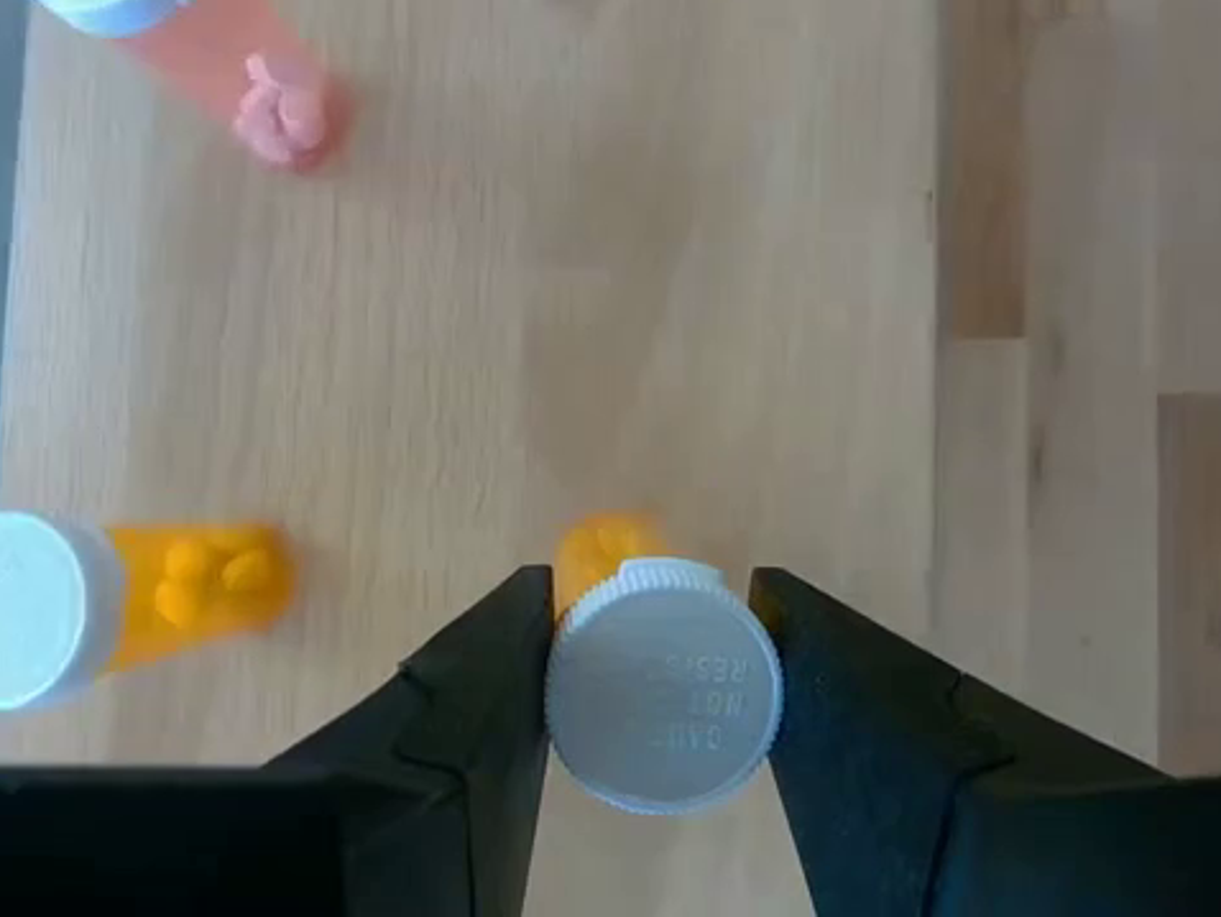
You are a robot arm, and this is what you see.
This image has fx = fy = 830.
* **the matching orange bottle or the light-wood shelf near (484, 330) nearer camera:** the matching orange bottle
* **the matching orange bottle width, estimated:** 2.4 centimetres
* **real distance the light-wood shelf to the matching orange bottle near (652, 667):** 9.5 centimetres
